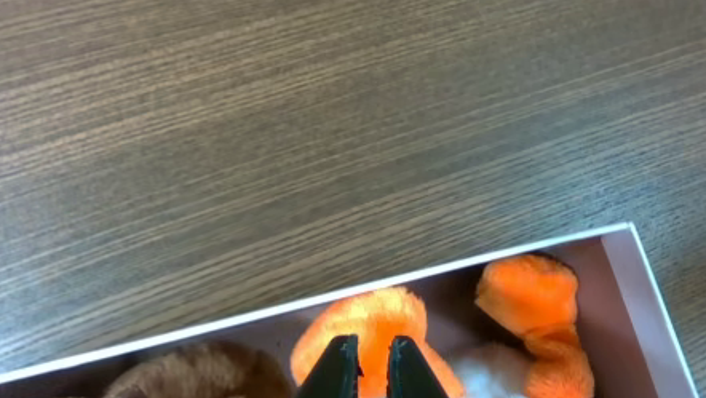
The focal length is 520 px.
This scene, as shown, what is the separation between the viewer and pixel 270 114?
0.220 metres

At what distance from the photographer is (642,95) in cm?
24.4

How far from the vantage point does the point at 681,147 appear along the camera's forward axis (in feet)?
0.786

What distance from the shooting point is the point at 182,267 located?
202mm

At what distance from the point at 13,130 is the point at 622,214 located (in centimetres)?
25.7

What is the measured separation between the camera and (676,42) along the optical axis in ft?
0.831

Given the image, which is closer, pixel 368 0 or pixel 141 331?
pixel 141 331

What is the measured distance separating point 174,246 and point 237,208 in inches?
1.08

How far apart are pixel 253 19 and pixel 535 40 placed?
0.437ft

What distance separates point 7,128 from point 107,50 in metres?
0.049

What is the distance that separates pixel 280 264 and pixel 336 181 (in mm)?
41

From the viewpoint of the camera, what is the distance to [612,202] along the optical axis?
0.752 ft

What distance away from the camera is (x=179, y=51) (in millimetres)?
222

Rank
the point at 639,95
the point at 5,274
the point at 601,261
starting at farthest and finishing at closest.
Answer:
the point at 639,95 > the point at 601,261 > the point at 5,274

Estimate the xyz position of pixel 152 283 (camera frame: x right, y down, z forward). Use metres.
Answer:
(-0.075, 0.032, 0.200)

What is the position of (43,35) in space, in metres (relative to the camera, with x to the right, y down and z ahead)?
(-0.128, -0.068, 0.216)

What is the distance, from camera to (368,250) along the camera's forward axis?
21.2 cm

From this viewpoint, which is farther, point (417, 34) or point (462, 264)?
point (417, 34)

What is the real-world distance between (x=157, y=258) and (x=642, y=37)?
24.9cm

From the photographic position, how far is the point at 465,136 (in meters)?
0.228

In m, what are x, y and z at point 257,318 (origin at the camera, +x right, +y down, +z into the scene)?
(-0.035, 0.044, 0.195)

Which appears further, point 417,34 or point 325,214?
point 417,34

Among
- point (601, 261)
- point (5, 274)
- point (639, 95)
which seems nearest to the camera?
point (5, 274)
